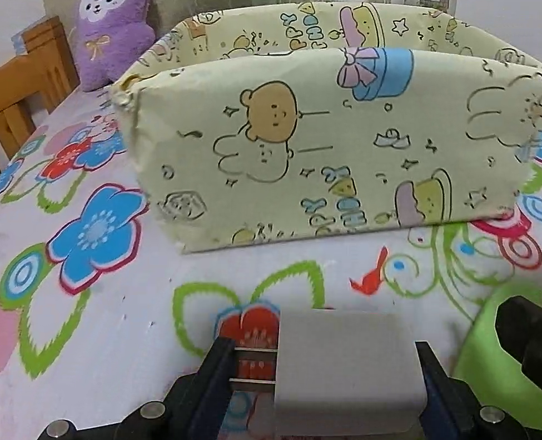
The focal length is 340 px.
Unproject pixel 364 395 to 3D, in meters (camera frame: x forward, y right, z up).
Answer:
(0.084, 0.025, -0.049)

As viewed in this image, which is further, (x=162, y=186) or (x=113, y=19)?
(x=113, y=19)

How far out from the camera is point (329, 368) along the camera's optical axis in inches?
3.60

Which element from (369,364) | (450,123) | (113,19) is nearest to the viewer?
(369,364)

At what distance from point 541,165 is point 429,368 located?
22.7 centimetres

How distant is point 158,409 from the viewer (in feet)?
0.238

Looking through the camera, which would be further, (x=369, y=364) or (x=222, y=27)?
(x=222, y=27)

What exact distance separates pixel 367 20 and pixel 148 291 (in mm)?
238

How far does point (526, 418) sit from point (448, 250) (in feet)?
0.317

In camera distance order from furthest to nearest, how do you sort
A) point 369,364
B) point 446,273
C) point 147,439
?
1. point 446,273
2. point 369,364
3. point 147,439

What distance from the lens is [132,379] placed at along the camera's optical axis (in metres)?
0.134

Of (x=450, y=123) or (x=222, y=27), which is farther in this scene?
(x=222, y=27)

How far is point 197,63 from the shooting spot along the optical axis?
0.222 metres

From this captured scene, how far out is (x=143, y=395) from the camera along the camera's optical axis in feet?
0.420

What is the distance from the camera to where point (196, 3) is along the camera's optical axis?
18.93 inches

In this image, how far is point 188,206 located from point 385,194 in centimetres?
9.0

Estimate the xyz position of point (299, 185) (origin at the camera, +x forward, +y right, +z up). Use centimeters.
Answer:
(14.7, 1.2, 1.5)

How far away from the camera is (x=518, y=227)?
167 mm

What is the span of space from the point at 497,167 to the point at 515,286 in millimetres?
60

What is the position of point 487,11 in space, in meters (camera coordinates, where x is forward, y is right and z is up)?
(0.477, 0.396, 0.428)

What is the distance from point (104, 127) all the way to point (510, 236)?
0.384 meters

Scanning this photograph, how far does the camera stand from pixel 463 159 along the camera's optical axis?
0.137 m

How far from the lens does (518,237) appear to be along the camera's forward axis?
0.162m
